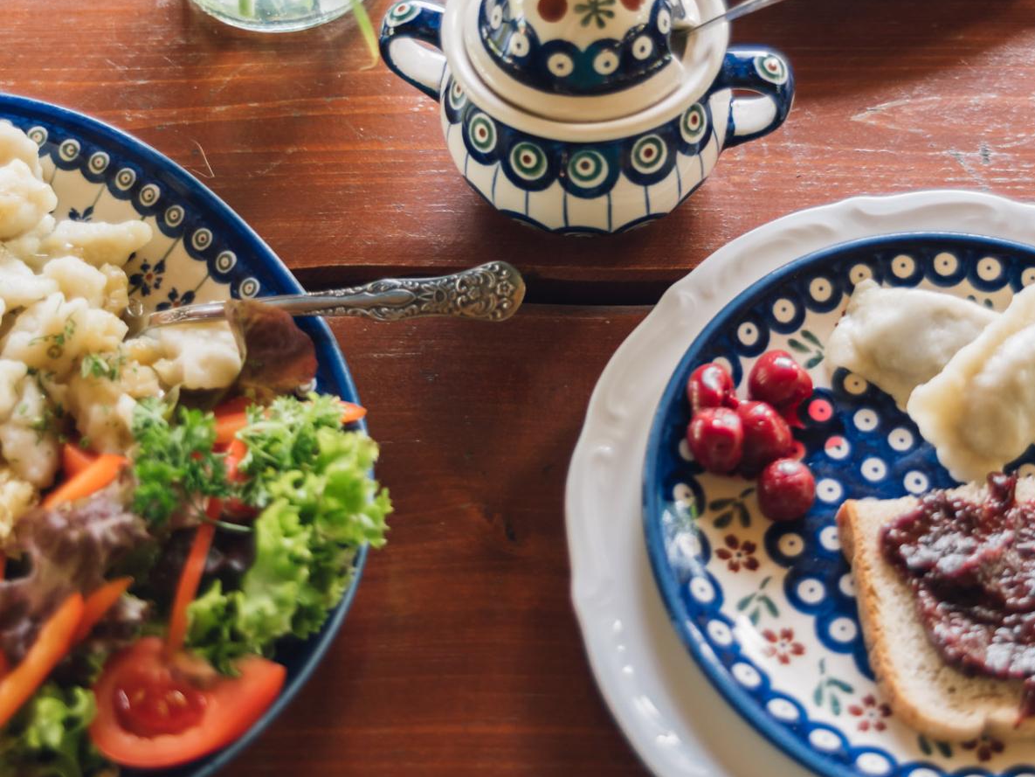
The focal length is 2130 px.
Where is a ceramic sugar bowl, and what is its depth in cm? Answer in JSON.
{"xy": [585, 72], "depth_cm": 73.9}
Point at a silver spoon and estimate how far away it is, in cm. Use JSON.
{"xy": [372, 301], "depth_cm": 75.0}
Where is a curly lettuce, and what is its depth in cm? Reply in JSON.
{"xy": [293, 530], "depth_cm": 65.5}
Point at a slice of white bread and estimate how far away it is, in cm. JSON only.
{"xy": [938, 676], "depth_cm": 68.0}
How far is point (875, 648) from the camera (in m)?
0.689
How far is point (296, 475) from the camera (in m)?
0.667
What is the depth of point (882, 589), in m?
0.698
